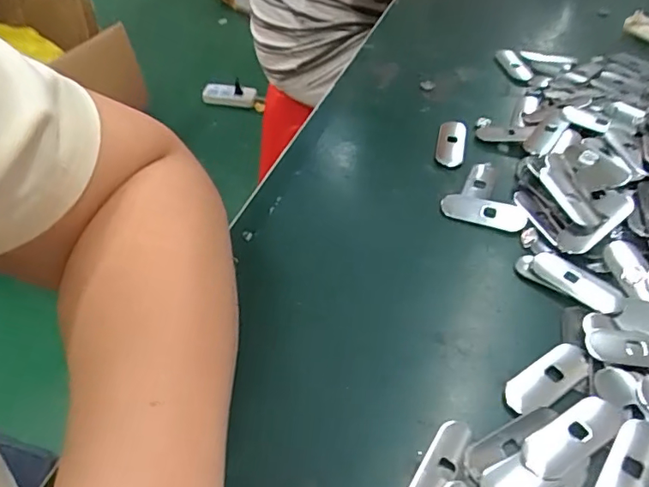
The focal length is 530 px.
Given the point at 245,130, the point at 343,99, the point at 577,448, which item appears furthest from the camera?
the point at 245,130

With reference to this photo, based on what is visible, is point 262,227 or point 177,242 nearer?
point 177,242

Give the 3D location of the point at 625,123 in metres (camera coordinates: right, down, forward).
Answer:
(0.205, -0.082, 0.360)

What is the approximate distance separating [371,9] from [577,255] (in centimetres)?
57.3

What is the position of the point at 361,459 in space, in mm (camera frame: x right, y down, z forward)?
(16, 93, 228)

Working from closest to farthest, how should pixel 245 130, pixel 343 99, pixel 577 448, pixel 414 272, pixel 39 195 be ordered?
pixel 39 195 → pixel 577 448 → pixel 414 272 → pixel 343 99 → pixel 245 130

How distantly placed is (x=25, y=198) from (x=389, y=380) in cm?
17.5

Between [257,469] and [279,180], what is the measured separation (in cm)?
18.9

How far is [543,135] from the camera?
0.37 metres

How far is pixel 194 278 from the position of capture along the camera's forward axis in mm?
242

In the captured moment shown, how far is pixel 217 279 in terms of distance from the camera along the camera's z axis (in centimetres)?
25.1

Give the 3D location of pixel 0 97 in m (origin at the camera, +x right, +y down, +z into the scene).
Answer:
(-0.117, -0.053, 0.191)

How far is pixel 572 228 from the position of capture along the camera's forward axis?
1.018 feet

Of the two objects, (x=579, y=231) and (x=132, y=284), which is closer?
(x=132, y=284)

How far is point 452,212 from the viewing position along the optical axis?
1.083 ft

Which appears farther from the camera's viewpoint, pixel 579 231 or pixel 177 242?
pixel 579 231

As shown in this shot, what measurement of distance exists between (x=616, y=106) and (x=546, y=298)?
0.18 m

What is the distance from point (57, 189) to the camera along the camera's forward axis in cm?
20.7

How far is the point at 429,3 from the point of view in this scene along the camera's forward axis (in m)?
0.68

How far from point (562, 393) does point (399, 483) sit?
9.0cm

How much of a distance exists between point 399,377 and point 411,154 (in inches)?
6.83

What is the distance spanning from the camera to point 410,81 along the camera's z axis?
0.43 metres

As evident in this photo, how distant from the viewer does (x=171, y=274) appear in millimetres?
235
